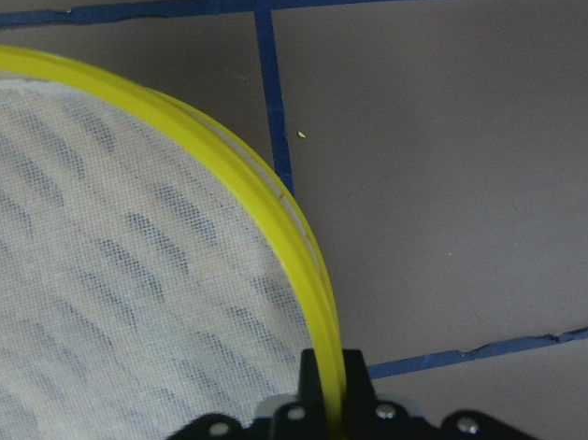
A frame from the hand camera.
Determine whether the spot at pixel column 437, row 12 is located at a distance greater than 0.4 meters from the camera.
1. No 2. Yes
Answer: 1.
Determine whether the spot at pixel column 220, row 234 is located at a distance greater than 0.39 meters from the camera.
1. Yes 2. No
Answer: 2.
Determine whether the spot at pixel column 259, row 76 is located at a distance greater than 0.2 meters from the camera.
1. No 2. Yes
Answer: 2.
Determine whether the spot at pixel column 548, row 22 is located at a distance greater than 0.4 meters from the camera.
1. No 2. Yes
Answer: 1.
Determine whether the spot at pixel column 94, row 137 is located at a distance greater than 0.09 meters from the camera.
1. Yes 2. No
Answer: 1.
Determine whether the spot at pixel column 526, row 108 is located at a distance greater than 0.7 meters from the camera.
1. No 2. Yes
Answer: 1.
